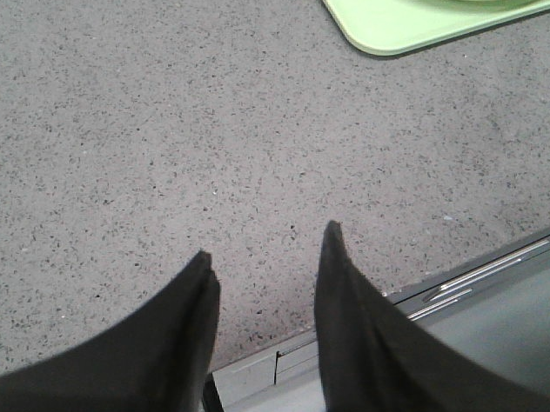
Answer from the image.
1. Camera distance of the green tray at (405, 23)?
36.1 centimetres
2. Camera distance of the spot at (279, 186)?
29.7 centimetres
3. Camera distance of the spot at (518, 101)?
32.8 centimetres
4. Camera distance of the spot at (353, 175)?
30.0 centimetres
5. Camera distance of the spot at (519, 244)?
28.1 centimetres
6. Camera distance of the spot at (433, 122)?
32.0 centimetres
